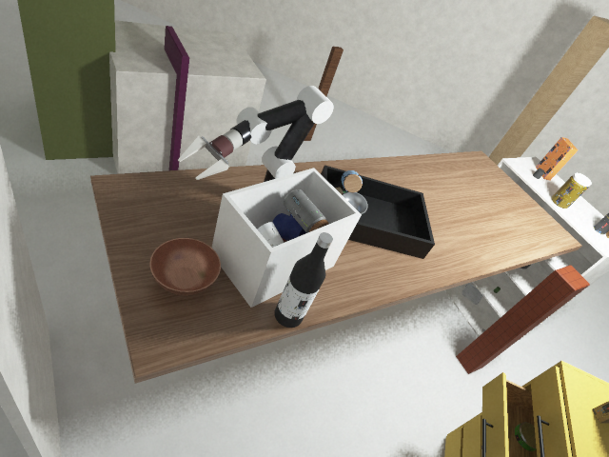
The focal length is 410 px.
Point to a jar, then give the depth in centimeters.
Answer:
(304,210), 105.6 centimeters

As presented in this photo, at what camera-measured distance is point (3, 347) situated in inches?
26.51

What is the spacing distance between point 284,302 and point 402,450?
1.124 meters

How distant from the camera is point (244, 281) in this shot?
40.57 inches

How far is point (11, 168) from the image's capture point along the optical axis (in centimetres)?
211.7

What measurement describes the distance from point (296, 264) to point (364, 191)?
655mm

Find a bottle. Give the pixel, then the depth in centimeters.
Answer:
(303, 285), 91.6 centimeters

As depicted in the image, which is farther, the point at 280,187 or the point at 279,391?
the point at 279,391

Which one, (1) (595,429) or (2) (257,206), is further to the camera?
(1) (595,429)

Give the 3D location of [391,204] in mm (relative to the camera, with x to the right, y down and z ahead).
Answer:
(322, -90, 1524)

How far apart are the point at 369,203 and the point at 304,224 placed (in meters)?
0.500

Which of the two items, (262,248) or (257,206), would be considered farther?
(257,206)

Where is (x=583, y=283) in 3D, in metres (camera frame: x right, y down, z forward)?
(1.090, 0.213, 1.606)

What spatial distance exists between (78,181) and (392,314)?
1813 mm

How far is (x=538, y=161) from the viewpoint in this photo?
2105mm

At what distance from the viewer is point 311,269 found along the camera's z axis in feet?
2.946

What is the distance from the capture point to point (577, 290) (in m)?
1.589

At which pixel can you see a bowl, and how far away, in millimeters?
(185, 266), 1068 millimeters

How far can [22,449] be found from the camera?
52.78 inches

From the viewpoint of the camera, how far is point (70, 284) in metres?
1.780
